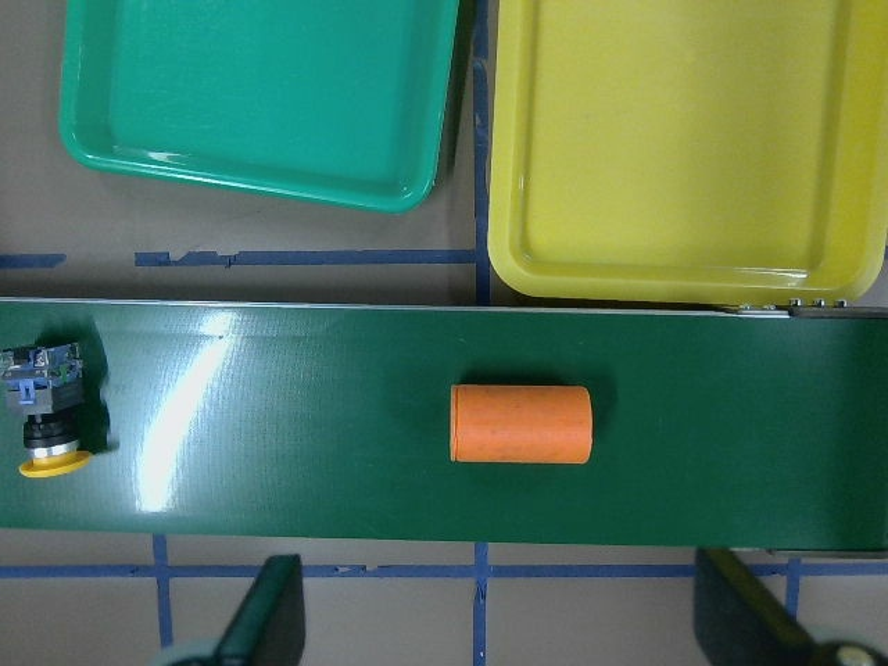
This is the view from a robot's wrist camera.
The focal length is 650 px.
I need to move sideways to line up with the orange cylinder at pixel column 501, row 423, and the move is 1.9 centimeters to the right.
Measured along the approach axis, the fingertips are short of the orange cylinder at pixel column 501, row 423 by 21.0 centimeters.
